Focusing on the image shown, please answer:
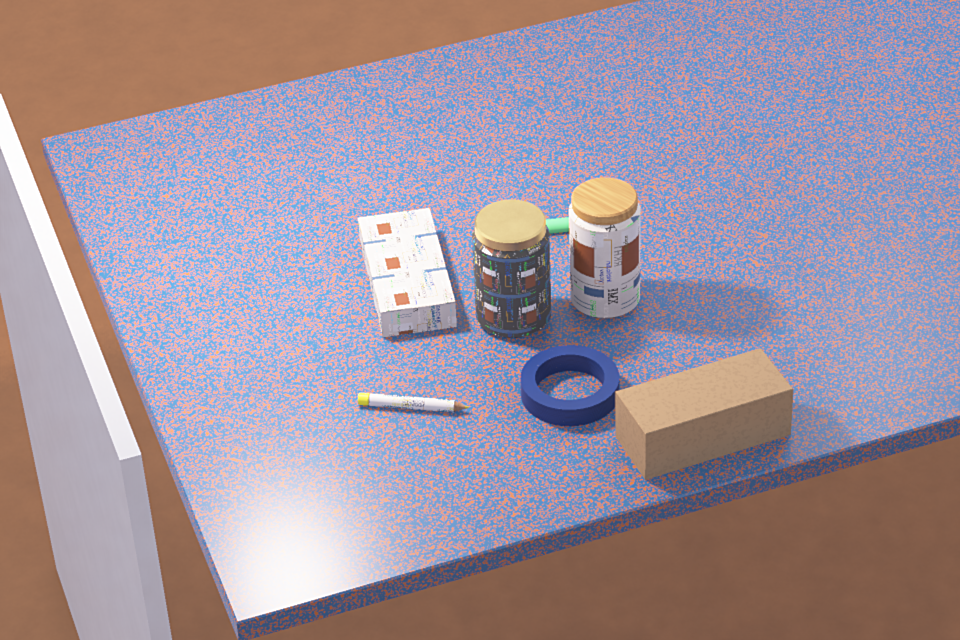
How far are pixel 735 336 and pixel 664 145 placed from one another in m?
0.38

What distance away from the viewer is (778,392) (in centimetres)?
258.0

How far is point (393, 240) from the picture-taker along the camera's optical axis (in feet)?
9.37

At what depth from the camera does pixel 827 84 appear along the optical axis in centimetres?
313.9

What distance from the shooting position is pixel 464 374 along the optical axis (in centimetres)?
272.3

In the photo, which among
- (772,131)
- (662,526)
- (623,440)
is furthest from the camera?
(662,526)

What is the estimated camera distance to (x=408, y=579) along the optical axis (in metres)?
2.49

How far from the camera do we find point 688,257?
2.87 m

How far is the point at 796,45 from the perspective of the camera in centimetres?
321.2

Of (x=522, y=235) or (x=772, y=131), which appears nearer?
(x=522, y=235)

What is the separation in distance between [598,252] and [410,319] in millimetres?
226

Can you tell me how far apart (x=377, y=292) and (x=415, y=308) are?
0.05 metres

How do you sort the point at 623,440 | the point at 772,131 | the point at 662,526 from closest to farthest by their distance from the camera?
the point at 623,440 < the point at 772,131 < the point at 662,526

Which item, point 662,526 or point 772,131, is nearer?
point 772,131

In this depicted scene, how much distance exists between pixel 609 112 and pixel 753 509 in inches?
30.39

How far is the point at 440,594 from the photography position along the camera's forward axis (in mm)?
3496

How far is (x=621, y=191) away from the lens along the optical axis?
107.39 inches

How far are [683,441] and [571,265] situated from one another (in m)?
0.30

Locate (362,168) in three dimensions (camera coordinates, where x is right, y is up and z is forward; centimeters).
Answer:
(-14.5, 18.7, 303.3)

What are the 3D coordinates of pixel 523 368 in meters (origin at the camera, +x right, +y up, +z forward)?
(0.047, -0.053, 2.690)

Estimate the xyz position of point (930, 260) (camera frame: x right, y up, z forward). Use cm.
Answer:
(52.1, 6.9, 285.0)

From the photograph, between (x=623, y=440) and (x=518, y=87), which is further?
(x=518, y=87)

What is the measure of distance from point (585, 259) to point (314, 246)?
0.36 meters
